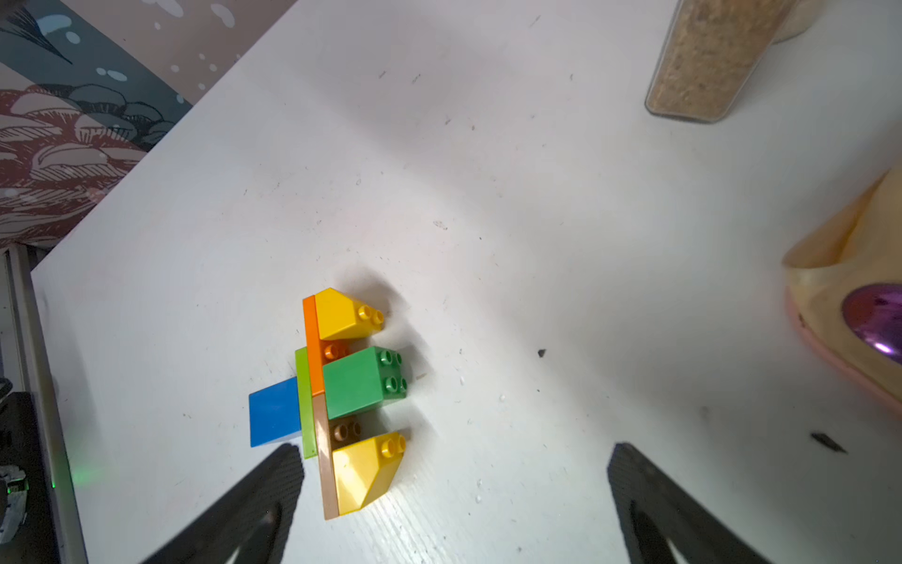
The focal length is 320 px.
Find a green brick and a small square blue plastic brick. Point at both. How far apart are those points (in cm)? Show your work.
Green brick: pixel (364, 380), depth ≈ 19.2 cm
Small square blue plastic brick: pixel (274, 406), depth ≈ 20.7 cm
Difference in the image plane ≈ 6.7 cm
Depth difference = 20.7 - 19.2 = 1.5 cm
Straight-line distance = sqrt(difference in the image plane^2 + depth difference^2) = sqrt(6.7^2 + 1.5^2) = 6.9 cm
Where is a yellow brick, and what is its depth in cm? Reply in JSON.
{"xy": [346, 318], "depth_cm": 20.7}
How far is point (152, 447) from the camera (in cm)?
26.0
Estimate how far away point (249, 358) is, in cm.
25.8
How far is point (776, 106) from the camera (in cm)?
20.4
